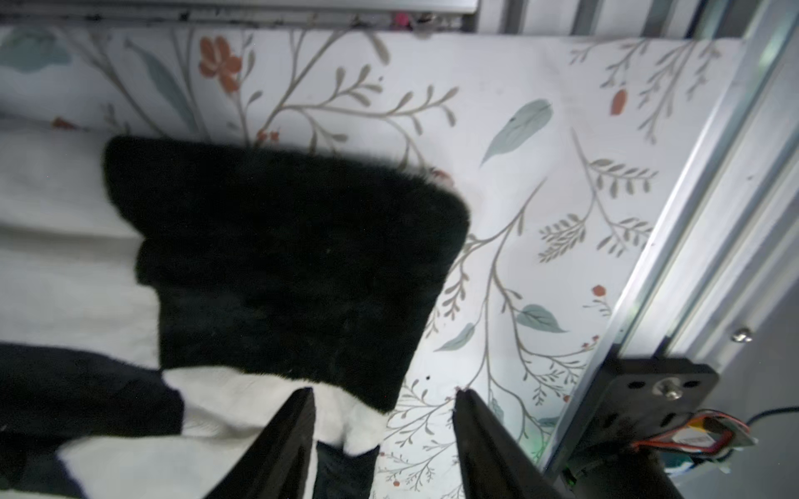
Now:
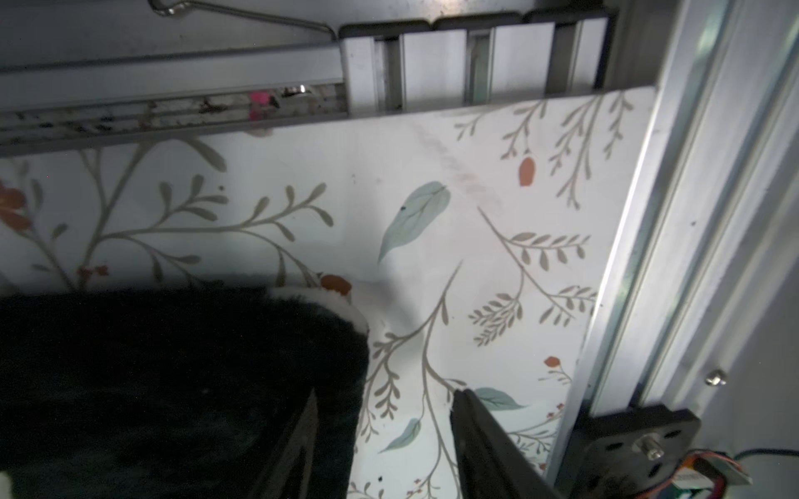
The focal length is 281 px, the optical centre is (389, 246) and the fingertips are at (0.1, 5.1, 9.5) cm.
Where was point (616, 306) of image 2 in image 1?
[664, 248]
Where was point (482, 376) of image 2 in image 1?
[536, 293]
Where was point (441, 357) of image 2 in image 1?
[508, 266]
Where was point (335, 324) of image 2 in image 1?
[448, 205]
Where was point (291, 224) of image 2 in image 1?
[423, 119]
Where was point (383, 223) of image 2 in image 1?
[493, 130]
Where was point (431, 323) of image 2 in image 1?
[507, 232]
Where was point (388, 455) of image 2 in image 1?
[439, 356]
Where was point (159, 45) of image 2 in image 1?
out of view
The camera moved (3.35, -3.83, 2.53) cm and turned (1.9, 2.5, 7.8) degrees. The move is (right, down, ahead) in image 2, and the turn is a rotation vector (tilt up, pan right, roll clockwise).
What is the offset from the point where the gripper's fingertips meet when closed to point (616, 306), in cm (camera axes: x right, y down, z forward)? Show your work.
Match in image 1: (664, 248)
Lens distortion: small
Corrected for the turn = (664, 248) rotated by (-1.9, -2.5, -7.8) degrees = (639, 222)
Shift in y = 222 − 306 = -84 px
Pixels from centre = 222 − 246 = -24 px
Depth = (focal length × move down − pixels from centre × move ahead) / shift = (281 × (-3.83) − (-24) × 2.53) / (-84) = (-1076.23 − (-60.72)) / (-84) = -1015.51 / (-84) = 12.1 cm
Right of the camera ≈ 9.8 cm
Down from the camera ≈ 2.4 cm
From the fingertips = (right, down, depth) − fingertips = (9.8, 2.4, 12.1) − (0.1, 5.1, 9.5) = (9.7, -2.7, 2.6) cm
Would the fingertips close on that exact spot? no
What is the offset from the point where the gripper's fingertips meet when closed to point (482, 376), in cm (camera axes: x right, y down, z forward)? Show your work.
Match in image 1: (536, 293)
Lens distortion: small
Corrected for the turn = (536, 293) rotated by (-1.9, -2.5, -7.8) degrees = (527, 282)
Shift in y = 282 − 376 = -94 px
Pixels from centre = 282 − 246 = 36 px
Depth = (focal length × move down − pixels from centre × move ahead) / shift = (281 × (-3.83) − 36 × 2.53) / (-94) = (-1076.23 − 91.08) / (-94) = -1167.31 / (-94) = 12.4 cm
Right of the camera ≈ 4.1 cm
Down from the camera ≈ 5.4 cm
From the fingertips = (right, down, depth) − fingertips = (4.1, 5.4, 12.4) − (0.1, 5.1, 9.5) = (4.0, 0.3, 2.9) cm
Would the fingertips close on that exact spot? no
